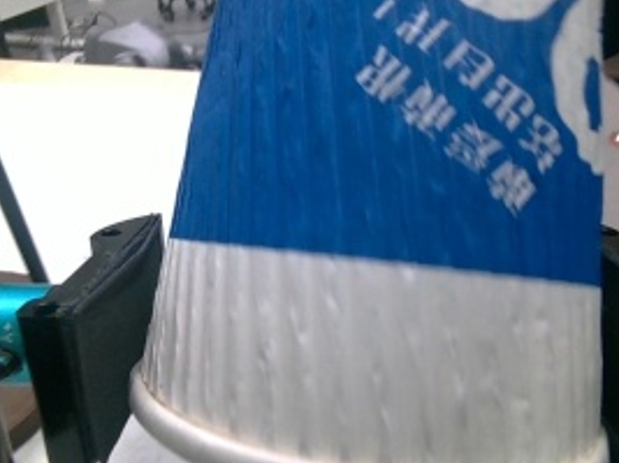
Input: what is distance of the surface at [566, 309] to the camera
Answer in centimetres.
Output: 6.1 cm
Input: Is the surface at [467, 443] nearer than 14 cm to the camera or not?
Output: Yes
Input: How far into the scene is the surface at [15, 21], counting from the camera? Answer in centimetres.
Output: 237.2 cm
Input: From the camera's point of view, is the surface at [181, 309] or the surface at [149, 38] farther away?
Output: The surface at [149, 38]
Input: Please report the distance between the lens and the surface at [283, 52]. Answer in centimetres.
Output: 6.2 cm
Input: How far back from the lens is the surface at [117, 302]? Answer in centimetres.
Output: 7.9 cm
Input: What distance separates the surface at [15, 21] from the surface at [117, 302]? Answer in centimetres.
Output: 285.1 cm
